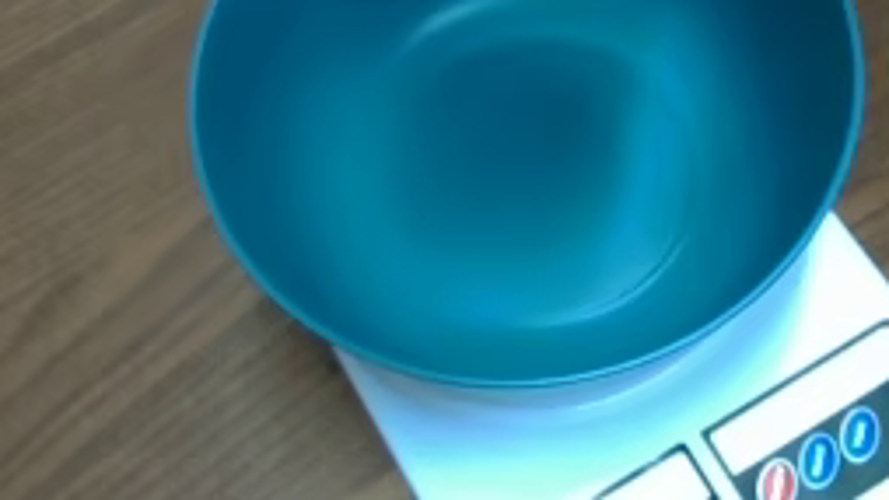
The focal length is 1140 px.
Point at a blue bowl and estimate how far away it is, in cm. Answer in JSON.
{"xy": [530, 75], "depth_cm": 35.1}
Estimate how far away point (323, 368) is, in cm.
36.4
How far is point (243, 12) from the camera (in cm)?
29.9
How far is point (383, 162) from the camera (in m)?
0.342
